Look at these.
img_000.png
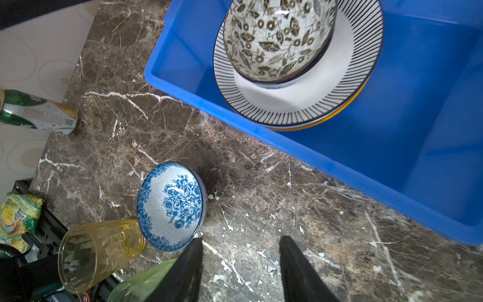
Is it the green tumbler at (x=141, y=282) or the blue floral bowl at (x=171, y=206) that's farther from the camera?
The blue floral bowl
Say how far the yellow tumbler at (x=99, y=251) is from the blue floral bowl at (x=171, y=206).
10.2 centimetres
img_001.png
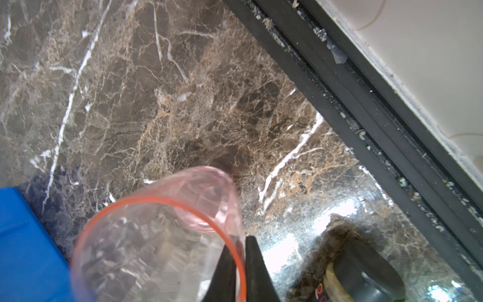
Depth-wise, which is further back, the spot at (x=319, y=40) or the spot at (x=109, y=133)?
The spot at (x=109, y=133)
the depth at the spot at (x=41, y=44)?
19.4 centimetres
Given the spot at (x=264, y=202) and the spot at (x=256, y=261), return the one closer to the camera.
The spot at (x=256, y=261)
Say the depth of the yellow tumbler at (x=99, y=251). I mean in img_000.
23.2 centimetres
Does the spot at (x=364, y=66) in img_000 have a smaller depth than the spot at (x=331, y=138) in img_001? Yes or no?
No
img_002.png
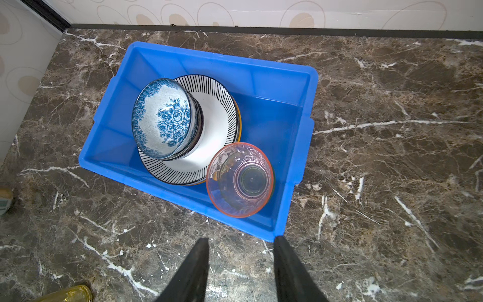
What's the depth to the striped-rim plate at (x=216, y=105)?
33.8 centimetres
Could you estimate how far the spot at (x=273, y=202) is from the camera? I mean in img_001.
16.1 centimetres
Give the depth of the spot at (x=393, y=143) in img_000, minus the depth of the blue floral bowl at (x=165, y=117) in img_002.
-10.0 centimetres
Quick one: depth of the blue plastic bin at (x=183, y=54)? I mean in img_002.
30.9 centimetres
